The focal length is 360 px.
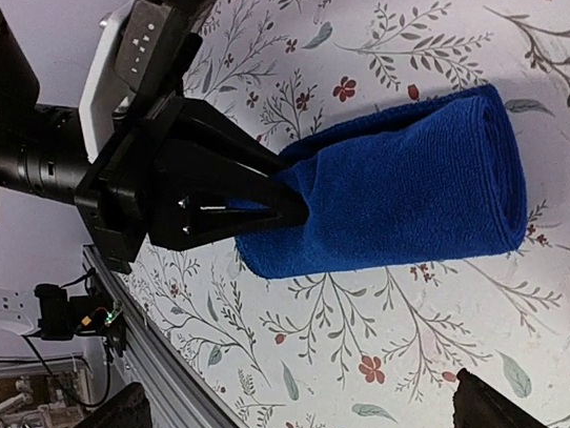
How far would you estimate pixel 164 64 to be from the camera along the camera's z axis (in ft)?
0.40

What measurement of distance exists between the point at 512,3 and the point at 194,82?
307 mm

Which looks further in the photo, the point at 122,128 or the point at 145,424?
the point at 122,128

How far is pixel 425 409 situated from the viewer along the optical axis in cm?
16.3

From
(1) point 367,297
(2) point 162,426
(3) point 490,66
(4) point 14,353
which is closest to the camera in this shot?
(3) point 490,66

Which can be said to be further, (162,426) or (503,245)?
(162,426)

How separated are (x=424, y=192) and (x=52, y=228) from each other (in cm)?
77.2

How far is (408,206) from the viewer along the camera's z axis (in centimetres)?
12.9

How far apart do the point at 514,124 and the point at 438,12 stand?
7.8 cm

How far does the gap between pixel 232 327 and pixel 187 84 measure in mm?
255

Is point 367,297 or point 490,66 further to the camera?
point 367,297

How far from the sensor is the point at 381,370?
18.6cm

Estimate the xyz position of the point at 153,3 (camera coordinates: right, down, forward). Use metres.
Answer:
(-0.044, -0.070, 0.100)

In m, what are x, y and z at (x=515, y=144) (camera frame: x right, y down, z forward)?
(0.091, -0.028, 0.119)

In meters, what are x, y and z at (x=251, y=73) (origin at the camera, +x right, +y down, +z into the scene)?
(-0.028, -0.117, 0.281)

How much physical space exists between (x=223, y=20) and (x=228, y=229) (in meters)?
0.24

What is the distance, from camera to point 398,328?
0.18 meters

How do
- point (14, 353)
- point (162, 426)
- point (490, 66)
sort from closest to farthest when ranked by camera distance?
point (490, 66), point (162, 426), point (14, 353)

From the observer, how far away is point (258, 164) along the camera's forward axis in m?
0.18

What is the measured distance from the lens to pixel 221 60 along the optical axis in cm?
31.6

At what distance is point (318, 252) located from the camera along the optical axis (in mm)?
172

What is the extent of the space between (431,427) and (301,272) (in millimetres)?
114

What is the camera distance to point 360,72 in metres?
0.20
